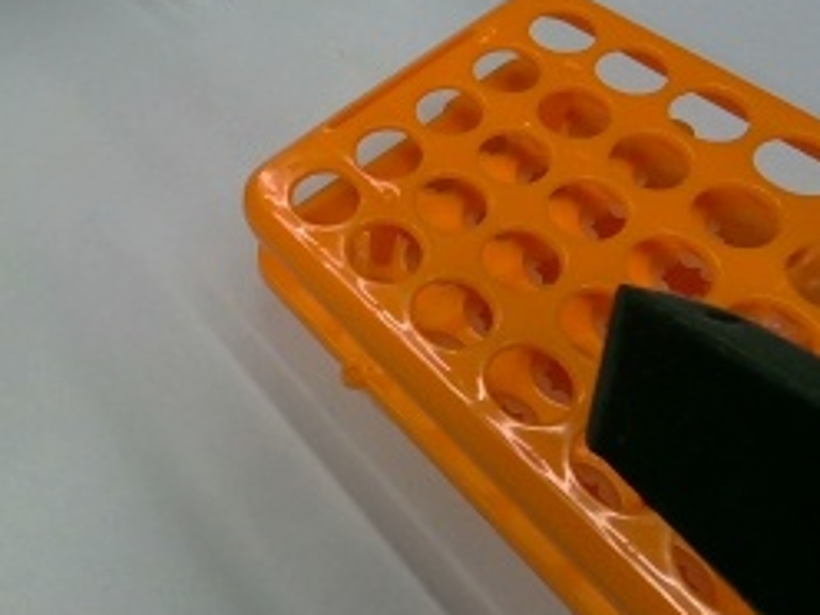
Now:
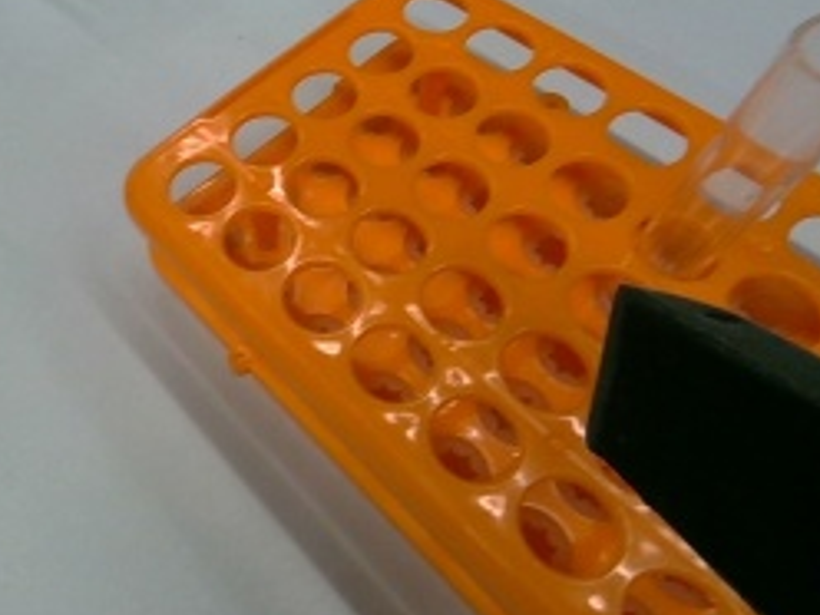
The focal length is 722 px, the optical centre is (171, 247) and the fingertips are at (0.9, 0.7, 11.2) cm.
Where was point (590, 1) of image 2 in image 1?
[710, 30]
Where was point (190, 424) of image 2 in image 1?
[294, 437]
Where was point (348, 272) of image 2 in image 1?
[476, 291]
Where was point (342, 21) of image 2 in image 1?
[465, 38]
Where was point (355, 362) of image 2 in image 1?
[486, 381]
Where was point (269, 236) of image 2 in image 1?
[384, 251]
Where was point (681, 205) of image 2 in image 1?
out of view
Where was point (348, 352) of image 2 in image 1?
[481, 370]
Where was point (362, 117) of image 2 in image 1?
[490, 134]
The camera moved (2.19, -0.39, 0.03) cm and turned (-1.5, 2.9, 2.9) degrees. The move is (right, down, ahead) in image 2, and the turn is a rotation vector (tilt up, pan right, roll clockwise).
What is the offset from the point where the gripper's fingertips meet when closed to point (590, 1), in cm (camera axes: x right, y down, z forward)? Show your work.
Same point in image 1: (710, 30)
Lens distortion: small
With the camera's turn undone = (710, 30) rotated by (1.5, -2.9, -2.9) degrees = (648, -8)
Disparity in x = 648 − 590 = 58 px
Pixels from centre = 648 − 171 = 477 px
Depth = (focal length × move right − pixels from centre × move ahead) ÷ disparity = (722 × 2.19 − 477 × 0.03) ÷ 58 = (1581.18 − 14.31) ÷ 58 = 1566.87 ÷ 58 = 27.0 cm
Right of the camera ≈ 15.8 cm
Down from the camera ≈ -9.3 cm
Offset = (right, down, depth) − fingertips = (15.8, -9.3, 27.0) − (0.9, 0.7, 11.2) = (14.9, -10.0, 15.8) cm
Is that point where the fingertips would close? no
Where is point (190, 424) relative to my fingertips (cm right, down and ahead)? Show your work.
Same point in image 1: (294, 437)
Lens distortion: small
With the camera's turn undone = (294, 437) rotated by (1.5, -2.9, -2.9) degrees = (265, 410)
Disparity in x = 265 − 190 = 75 px
Pixels from centre = 265 − 171 = 94 px
Depth = (focal length × move right − pixels from centre × move ahead) ÷ disparity = (722 × 2.19 − 94 × 0.03) ÷ 75 = (1581.18 − 2.82) ÷ 75 = 1578.36 ÷ 75 = 21.0 cm
Right of the camera = (x − centre x) × depth ÷ focal length = (190 − 171) × 21.0 ÷ 722 = 0.6 cm
Down from the camera = (y − centre y) × depth ÷ focal length = (424 − 247) × 21.0 ÷ 722 = 5.1 cm
Offset = (right, down, depth) − fingertips = (0.6, 5.1, 21.0) − (0.9, 0.7, 11.2) = (-0.3, 4.4, 9.8) cm
Is that point where the fingertips would close? no
